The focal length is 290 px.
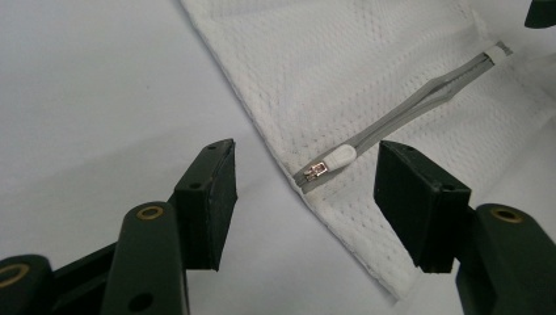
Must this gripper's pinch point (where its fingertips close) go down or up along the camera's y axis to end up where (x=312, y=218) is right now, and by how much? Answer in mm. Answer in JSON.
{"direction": "down", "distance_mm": 30}

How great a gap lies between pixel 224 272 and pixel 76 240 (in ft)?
0.20

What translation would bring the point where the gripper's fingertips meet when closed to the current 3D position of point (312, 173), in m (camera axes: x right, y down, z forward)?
(0.009, 0.007, 0.044)

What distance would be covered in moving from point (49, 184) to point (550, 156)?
0.35 m

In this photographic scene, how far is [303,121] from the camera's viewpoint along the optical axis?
0.17 m

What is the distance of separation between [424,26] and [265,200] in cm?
22.1

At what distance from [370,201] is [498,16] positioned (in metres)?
0.30

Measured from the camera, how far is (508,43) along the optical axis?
0.954ft

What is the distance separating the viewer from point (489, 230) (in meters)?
0.06

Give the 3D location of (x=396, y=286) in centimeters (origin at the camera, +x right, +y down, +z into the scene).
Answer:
(6.4, 7.0, 15.3)

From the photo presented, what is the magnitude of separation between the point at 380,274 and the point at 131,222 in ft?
0.44

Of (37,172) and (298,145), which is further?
(298,145)

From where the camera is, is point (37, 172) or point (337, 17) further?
point (337, 17)

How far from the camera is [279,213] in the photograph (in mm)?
147

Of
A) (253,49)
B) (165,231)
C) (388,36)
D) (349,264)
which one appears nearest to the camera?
(165,231)

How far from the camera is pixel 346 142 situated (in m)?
0.17

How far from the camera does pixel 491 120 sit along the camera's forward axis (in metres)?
0.24

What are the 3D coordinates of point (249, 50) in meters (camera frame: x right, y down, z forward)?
(-0.017, -0.066, 0.175)

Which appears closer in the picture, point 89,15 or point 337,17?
point 89,15

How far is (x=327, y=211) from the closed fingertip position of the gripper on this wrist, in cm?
5.4

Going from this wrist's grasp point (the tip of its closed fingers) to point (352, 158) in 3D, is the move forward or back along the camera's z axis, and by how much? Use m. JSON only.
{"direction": "forward", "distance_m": 0.044}

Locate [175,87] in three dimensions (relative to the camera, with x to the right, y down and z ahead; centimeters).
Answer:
(-5.5, -3.8, 15.2)

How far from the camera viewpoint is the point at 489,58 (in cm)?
27.0

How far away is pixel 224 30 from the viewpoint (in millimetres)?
174

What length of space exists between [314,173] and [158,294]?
0.382 ft

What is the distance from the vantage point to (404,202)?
0.280ft

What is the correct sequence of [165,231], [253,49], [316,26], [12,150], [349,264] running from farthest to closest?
1. [316,26]
2. [253,49]
3. [349,264]
4. [12,150]
5. [165,231]
